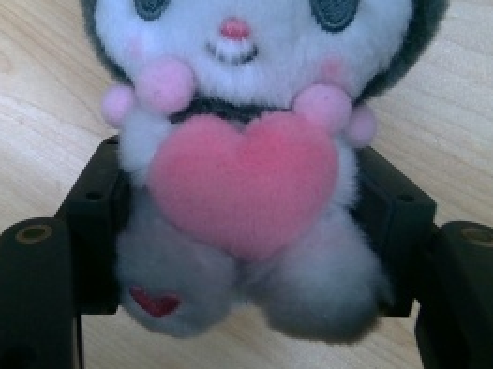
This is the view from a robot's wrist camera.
I'm wondering whether the pink heart seen at (240, 182) is less wide than 1cm. (yes/no)
Answer: no
